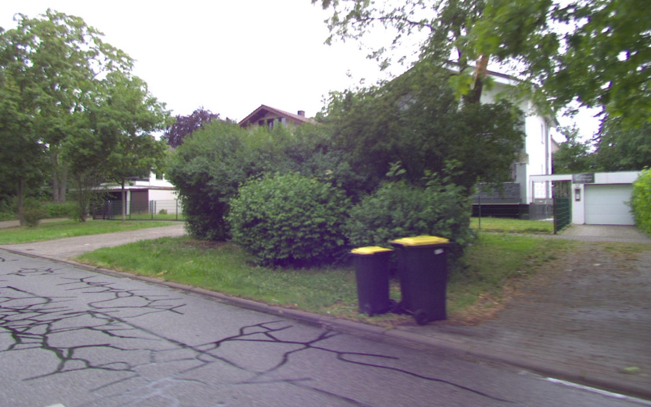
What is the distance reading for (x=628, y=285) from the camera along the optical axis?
7.71 m

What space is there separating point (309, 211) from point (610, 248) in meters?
8.42

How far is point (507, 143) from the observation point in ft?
33.6

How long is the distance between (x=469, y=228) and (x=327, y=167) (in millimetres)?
3168

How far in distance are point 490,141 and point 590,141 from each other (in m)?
44.9

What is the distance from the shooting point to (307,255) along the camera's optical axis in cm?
876

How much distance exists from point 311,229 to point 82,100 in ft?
70.0

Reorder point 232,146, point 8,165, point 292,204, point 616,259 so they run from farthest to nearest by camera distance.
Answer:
point 8,165 → point 232,146 → point 616,259 → point 292,204

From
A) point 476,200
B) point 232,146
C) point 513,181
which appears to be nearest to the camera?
point 476,200

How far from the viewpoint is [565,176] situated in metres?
24.4

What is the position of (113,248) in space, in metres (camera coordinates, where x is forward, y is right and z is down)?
(14.41, -7.35, 1.49)

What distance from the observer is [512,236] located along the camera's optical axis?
1430 centimetres

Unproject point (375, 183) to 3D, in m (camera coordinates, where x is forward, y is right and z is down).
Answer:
(9.78, 1.10, -0.45)

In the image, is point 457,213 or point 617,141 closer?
point 457,213

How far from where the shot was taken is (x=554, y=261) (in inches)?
397

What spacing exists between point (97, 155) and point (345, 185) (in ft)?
59.8

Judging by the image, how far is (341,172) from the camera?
30.1ft

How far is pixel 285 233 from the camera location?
8680 mm

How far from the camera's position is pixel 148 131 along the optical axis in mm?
25718

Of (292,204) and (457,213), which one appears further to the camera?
(292,204)

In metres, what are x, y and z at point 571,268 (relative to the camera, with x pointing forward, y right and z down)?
(9.31, 5.08, 1.31)

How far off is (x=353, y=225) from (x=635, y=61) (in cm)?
484
